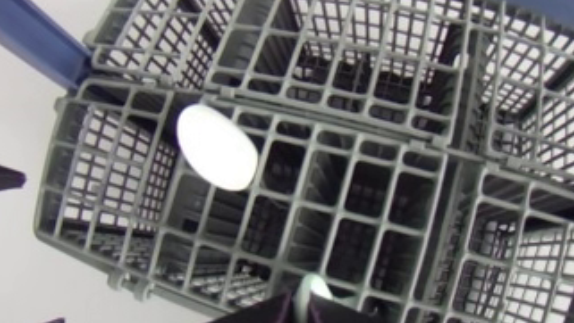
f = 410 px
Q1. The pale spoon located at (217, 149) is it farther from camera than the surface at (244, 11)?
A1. No.

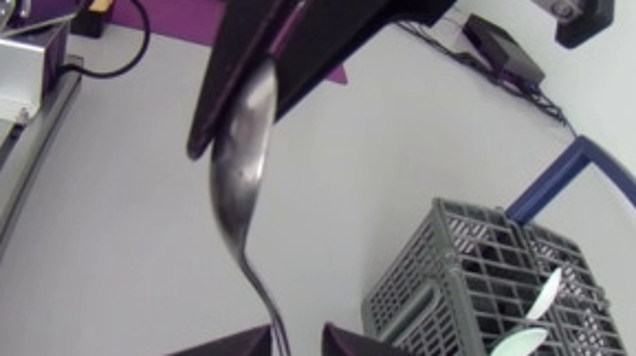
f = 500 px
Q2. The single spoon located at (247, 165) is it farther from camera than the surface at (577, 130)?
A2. No.

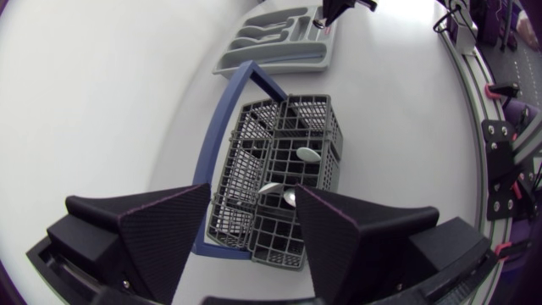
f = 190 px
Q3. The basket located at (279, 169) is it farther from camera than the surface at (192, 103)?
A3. No.

